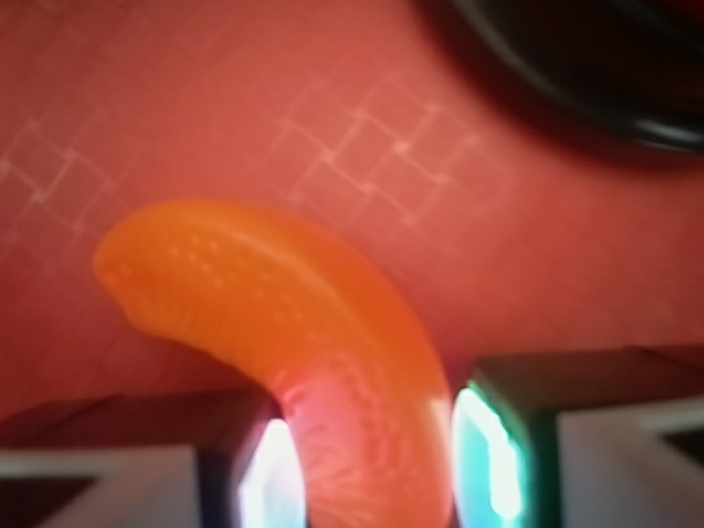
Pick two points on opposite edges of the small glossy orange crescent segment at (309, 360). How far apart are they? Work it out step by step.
True size ≈ 6.7 cm
Endpoints: (174, 202), (448, 522)
Size in pixels = √((448 − 174)² + (522 − 202)²) = 421 px
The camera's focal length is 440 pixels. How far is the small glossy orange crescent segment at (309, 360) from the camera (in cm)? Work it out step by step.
Depth = focal length × true size ÷ size in pixels = 440 × 6.7 ÷ 421 = 7.0 cm
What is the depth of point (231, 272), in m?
0.065
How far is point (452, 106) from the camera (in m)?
0.077
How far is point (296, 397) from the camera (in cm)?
6.7
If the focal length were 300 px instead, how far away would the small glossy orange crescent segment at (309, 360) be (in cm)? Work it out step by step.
Depth = focal length × true size ÷ size in pixels = 300 × 6.7 ÷ 421 = 4.8 cm
